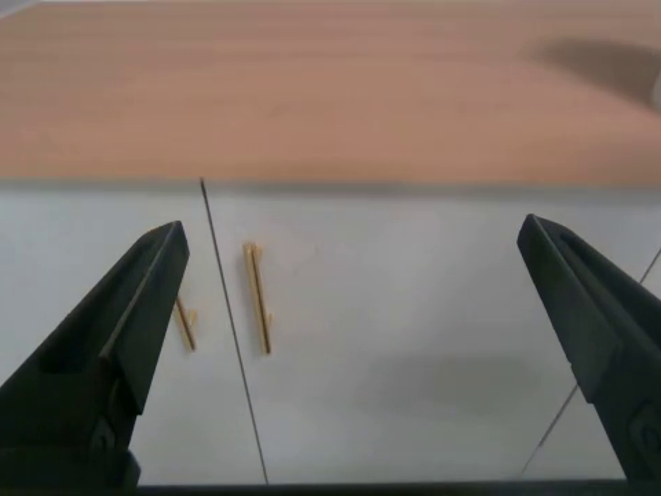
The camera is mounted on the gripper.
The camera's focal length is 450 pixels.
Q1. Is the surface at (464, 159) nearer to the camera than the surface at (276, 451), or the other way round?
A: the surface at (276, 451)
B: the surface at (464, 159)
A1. B

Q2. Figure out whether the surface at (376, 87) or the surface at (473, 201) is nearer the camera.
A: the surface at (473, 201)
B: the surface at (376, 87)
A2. A

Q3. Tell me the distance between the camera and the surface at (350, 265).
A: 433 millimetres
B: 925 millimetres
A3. A

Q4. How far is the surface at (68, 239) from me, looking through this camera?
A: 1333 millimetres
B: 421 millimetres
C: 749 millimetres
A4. B

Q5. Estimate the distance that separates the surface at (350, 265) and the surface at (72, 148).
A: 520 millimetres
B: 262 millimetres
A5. B

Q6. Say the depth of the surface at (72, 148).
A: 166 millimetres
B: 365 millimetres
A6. B

